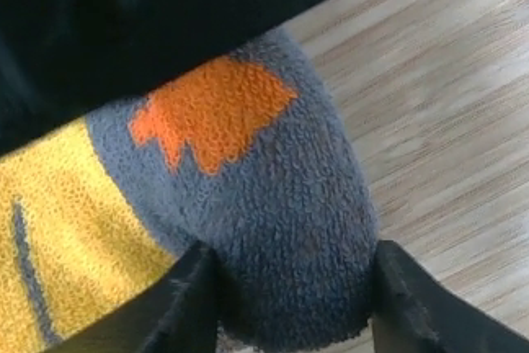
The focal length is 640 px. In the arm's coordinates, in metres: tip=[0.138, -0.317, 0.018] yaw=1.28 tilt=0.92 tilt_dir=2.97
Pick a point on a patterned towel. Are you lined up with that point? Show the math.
Patterned towel: pixel (234, 159)
Going straight down, the gripper lands at: (302, 258)
Gap right in the picture ≈ -0.009 m
Gap up in the picture ≈ 0.021 m
Picture right, in the arm's axes = (cos(yaw), sin(yaw)) = (cos(1.28), sin(1.28)) = (0.287, 0.958)
Picture up, in the arm's axes = (-sin(yaw), cos(yaw)) = (-0.958, 0.287)
Move = gap right · picture right + gap up · picture up = -0.009 · (0.287, 0.958) + 0.021 · (-0.958, 0.287) = (-0.023, -0.003) m
Goal = tip + move = (0.138, -0.317) + (-0.023, -0.003) = (0.115, -0.320) m
Distance to move = √((-0.023)² + (-0.003)²) = 0.023 m
Lined up (within 0.02 m)? 0.023 ≥ 0.02, so no
